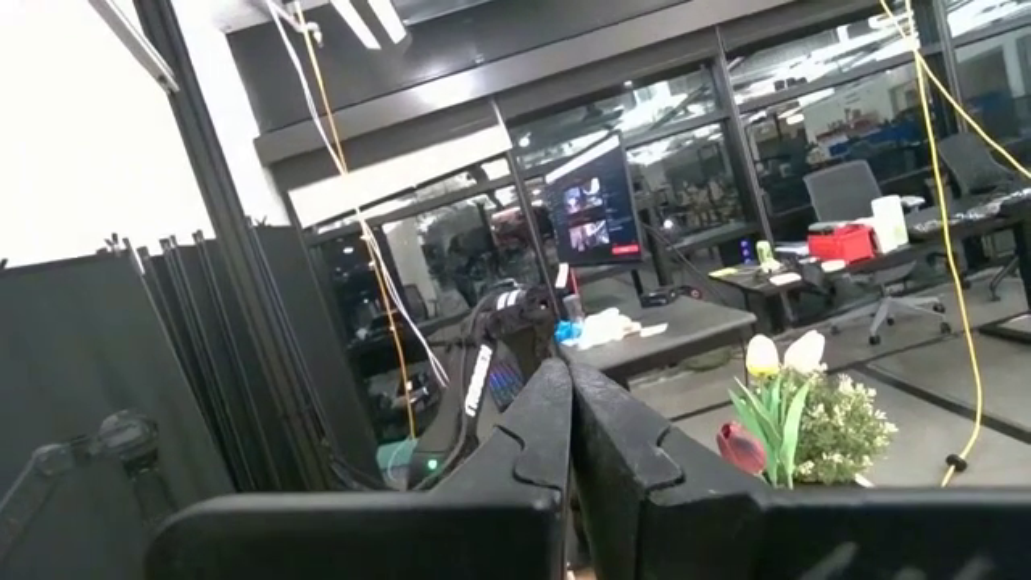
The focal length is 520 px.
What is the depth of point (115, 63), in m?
2.618
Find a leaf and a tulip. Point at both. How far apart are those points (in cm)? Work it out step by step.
Leaf: at (793, 419), depth ≈ 59.1 cm
Tulip: at (761, 355), depth ≈ 57.4 cm
Difference in the image plane ≈ 8.8 cm
Depth difference = 59.1 − 57.4 = 1.7 cm
Straight-line distance = √(difference in the image plane² + depth difference²) = √(8.8² + 1.7²) = 9.0 cm
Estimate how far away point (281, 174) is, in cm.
361.5
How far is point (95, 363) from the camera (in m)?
2.063
